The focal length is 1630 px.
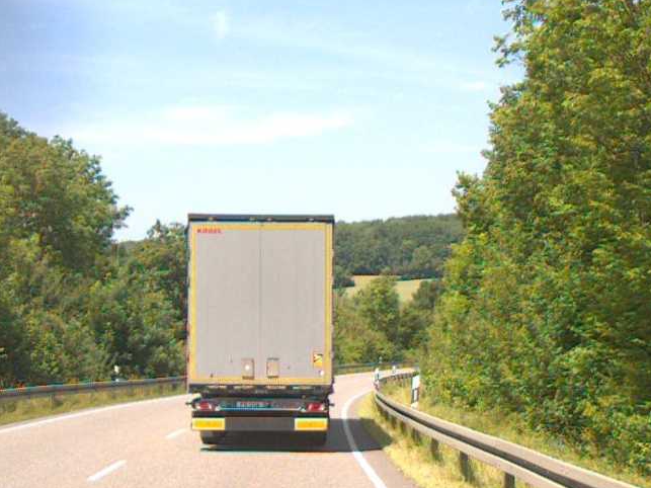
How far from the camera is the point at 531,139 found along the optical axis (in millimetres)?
36691

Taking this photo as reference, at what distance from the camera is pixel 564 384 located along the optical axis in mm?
31251

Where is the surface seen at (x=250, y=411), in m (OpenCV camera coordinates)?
(-1.32, 2.81, 28.65)

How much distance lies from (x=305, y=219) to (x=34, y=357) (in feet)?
117

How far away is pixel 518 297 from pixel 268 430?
13563 millimetres

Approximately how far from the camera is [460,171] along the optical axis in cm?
6644

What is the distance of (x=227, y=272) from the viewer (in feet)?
90.6

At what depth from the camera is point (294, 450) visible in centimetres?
2837

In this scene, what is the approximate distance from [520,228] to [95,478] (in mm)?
15597

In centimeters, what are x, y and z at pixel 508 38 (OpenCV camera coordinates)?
(322, -343, 2931)

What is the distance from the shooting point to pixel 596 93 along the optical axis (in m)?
29.3

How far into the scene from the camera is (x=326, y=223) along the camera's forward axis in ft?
90.9

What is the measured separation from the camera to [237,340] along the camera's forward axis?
1083 inches

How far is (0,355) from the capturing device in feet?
163

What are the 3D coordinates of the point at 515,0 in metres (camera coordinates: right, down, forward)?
(2.99, -3.64, 26.20)
